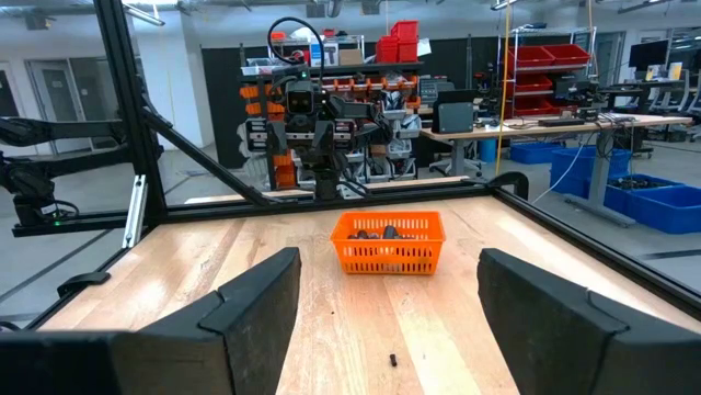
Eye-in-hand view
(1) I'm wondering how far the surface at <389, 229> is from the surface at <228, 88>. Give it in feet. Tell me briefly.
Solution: Approximately 13.5 ft.
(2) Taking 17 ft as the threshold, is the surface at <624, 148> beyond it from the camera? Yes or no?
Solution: no
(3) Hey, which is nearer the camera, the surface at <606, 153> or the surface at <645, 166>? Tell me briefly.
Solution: Closer: the surface at <606, 153>
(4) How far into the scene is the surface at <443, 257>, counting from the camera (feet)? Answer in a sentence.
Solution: That's 1.7 ft.
